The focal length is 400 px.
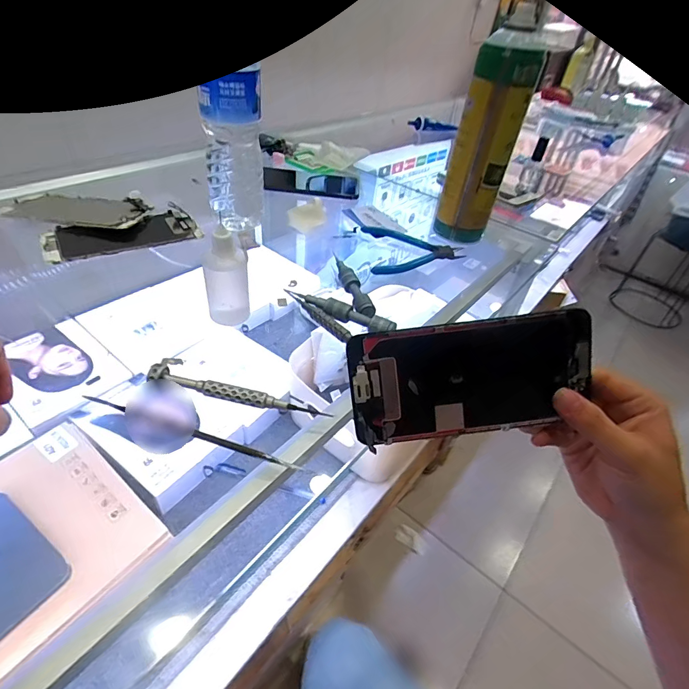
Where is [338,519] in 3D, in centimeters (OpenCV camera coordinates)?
(-0.8, 22.6, 52.2)

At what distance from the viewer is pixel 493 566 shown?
3.552ft

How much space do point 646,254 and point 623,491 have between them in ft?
7.058

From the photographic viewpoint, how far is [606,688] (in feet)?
3.003

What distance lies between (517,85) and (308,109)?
0.811m

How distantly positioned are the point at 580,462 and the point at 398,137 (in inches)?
34.29

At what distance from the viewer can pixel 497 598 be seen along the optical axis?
1.048m

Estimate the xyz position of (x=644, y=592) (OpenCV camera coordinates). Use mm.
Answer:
(203, 168, 273)

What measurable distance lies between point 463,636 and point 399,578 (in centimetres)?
19.6

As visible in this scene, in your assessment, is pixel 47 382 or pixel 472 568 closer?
pixel 47 382

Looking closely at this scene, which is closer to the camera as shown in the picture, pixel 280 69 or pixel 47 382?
pixel 47 382

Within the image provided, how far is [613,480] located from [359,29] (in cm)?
98.4

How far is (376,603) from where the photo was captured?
1043 mm

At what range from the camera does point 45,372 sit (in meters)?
0.568

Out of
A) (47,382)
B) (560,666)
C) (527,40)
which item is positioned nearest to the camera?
(527,40)

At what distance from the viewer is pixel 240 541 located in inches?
18.76

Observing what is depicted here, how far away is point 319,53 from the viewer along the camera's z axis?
0.953m

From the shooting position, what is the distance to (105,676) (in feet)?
1.223

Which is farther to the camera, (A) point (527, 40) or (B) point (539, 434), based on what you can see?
(A) point (527, 40)

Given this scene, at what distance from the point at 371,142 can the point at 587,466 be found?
3.115 feet

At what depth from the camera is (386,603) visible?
1.047 metres

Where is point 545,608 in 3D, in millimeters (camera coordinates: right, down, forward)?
(502, 661, 1011)

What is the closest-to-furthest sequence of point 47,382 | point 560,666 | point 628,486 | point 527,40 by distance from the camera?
point 628,486, point 527,40, point 47,382, point 560,666
